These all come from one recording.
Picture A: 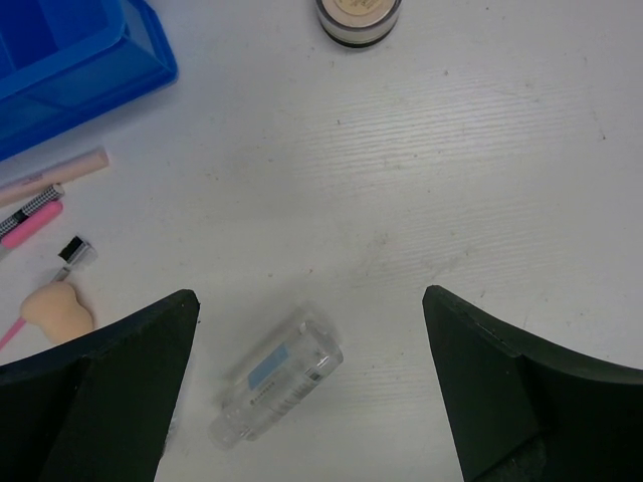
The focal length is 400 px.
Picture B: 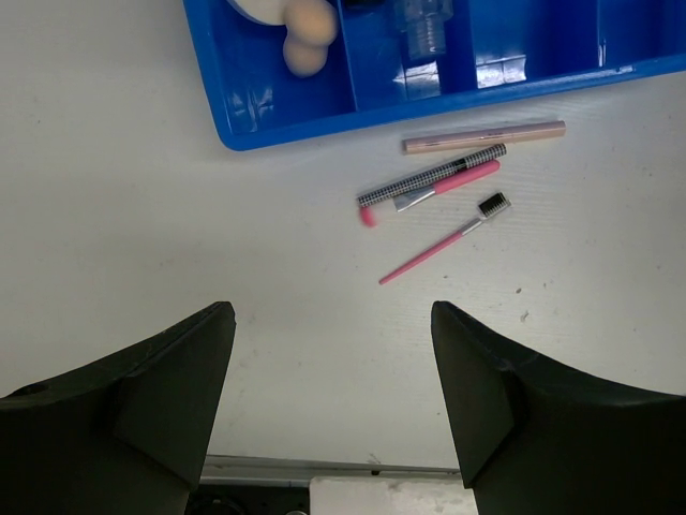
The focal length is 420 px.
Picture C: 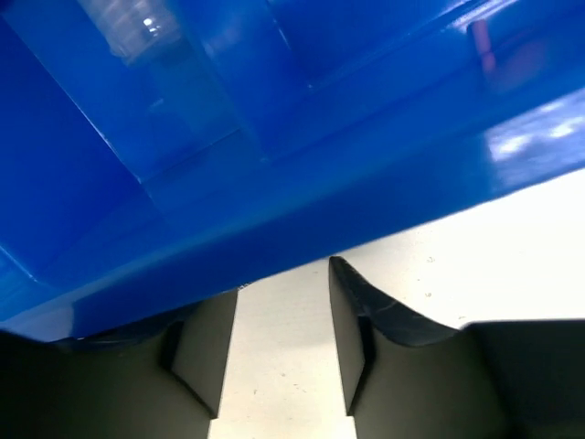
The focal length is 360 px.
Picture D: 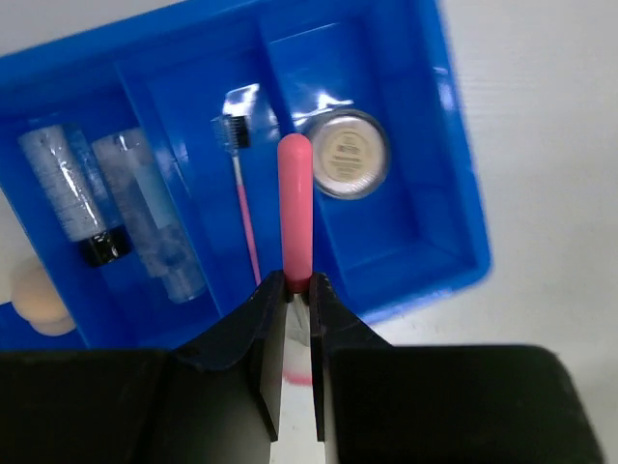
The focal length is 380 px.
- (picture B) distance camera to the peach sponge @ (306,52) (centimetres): 29.3
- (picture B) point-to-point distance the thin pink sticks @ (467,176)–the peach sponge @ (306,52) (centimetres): 16.1
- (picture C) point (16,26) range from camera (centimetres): 11.3
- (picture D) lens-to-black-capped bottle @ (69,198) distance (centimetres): 23.2
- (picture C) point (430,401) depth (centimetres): 4.7
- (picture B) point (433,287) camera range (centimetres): 38.7
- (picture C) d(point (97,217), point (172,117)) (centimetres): 4.3
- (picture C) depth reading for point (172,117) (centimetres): 12.6
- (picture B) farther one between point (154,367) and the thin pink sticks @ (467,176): thin pink sticks @ (467,176)
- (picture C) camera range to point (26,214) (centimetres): 10.0
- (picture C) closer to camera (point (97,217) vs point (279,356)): point (97,217)
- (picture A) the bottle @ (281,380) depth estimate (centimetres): 28.4
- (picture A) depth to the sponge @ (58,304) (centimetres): 30.9
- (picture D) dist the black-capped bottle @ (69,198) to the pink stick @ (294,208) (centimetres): 17.6
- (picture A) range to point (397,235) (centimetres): 30.5
